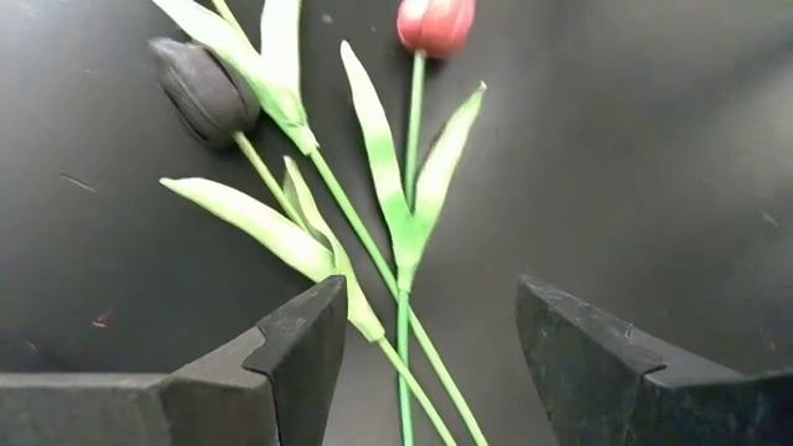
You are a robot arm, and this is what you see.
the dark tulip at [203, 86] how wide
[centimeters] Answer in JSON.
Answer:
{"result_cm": 2.8}
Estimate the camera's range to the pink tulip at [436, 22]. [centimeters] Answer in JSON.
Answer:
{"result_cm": 18.9}
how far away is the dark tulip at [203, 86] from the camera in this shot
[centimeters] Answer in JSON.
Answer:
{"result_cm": 16.4}
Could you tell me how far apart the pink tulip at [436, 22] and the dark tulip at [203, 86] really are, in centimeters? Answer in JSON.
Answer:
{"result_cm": 10.8}
